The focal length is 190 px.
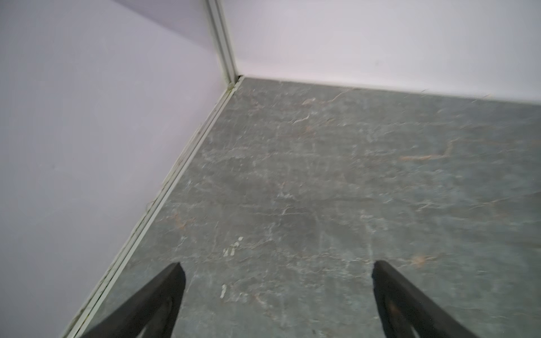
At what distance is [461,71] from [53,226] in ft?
2.53

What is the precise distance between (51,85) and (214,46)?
0.36 meters

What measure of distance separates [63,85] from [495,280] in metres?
0.60

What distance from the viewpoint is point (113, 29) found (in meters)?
0.29

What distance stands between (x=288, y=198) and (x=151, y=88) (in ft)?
1.06

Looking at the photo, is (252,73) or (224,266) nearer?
(224,266)

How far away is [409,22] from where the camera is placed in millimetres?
382

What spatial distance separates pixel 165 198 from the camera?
1.178ft

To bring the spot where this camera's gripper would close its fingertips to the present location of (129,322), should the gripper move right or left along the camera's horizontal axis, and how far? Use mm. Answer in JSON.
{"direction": "left", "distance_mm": 47}

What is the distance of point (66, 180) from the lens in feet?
0.87

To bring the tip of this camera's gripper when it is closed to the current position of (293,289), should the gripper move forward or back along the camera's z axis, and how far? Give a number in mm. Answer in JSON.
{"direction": "forward", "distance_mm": 165}

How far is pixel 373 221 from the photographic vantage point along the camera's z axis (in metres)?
0.30

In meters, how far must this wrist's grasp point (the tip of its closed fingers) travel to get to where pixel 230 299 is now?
0.21

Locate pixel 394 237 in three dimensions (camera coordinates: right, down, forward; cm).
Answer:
(18.0, 9.8, 28.2)

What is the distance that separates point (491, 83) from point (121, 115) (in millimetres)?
737

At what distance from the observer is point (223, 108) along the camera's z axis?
0.49m

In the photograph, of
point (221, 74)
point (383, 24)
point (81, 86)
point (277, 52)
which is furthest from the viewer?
point (221, 74)

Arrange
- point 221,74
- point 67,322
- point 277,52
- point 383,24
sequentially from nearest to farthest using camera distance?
point 67,322 → point 383,24 → point 277,52 → point 221,74

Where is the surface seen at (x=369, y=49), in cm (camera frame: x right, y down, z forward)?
(22.3, -25.0, 43.7)

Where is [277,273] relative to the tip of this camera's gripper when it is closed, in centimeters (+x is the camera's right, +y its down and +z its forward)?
(0.7, 9.2, 17.7)

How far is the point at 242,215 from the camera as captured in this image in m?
0.32

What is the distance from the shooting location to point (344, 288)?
0.25 metres

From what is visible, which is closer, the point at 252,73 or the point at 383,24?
the point at 383,24

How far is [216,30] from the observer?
0.48 metres

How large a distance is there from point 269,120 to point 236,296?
32.9 cm

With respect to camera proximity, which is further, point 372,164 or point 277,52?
point 277,52

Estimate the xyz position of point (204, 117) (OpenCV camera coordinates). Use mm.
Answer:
(-182, -122, 510)
